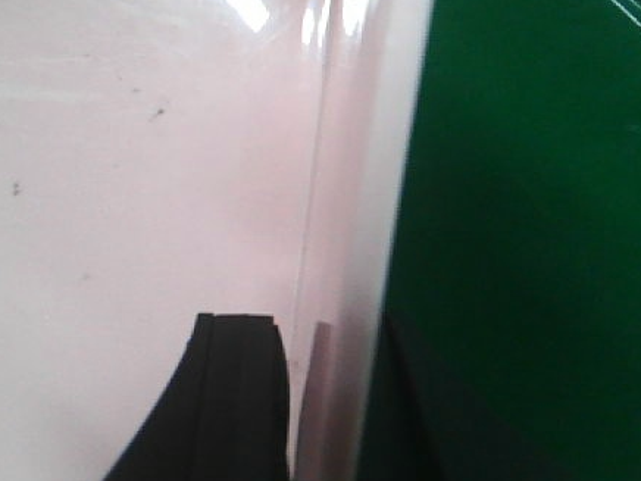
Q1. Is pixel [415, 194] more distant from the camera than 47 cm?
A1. no

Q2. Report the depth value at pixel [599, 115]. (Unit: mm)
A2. about 343 mm

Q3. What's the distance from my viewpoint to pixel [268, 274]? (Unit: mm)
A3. about 224 mm

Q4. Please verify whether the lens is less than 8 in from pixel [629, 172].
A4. no

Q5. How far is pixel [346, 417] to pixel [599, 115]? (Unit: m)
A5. about 0.293 m

